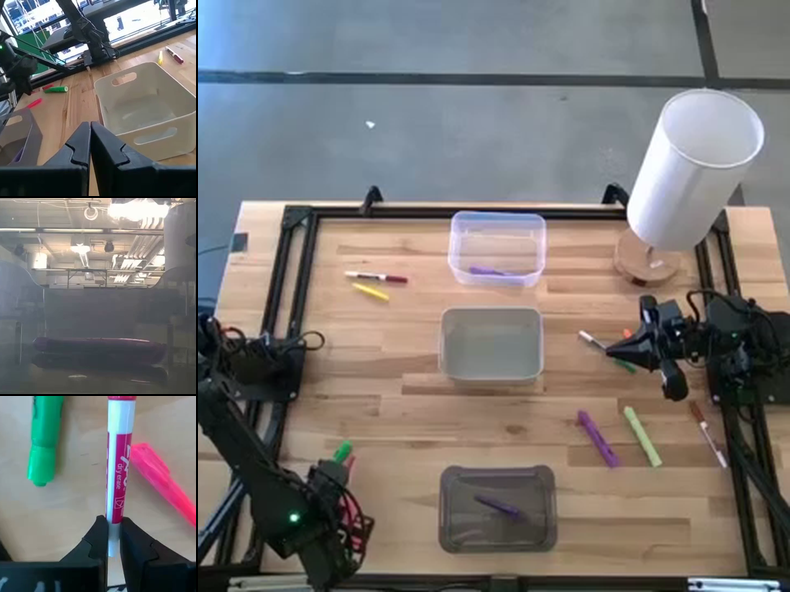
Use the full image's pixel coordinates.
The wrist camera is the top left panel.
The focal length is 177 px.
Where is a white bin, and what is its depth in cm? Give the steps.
Pixel: (153, 109)
Edge pixels: (108, 75), (194, 148)
Size in pixels = sqrt((194 - 108)**2 + (148 - 75)**2) = 113 px
Actual size ~ 21.6 cm
Distance from the camera = focal length * actual size / size in pixels = 177 * 21.6 / 113 = 33.8 cm
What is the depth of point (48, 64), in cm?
70.4
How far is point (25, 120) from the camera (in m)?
0.442
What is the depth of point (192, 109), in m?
0.253
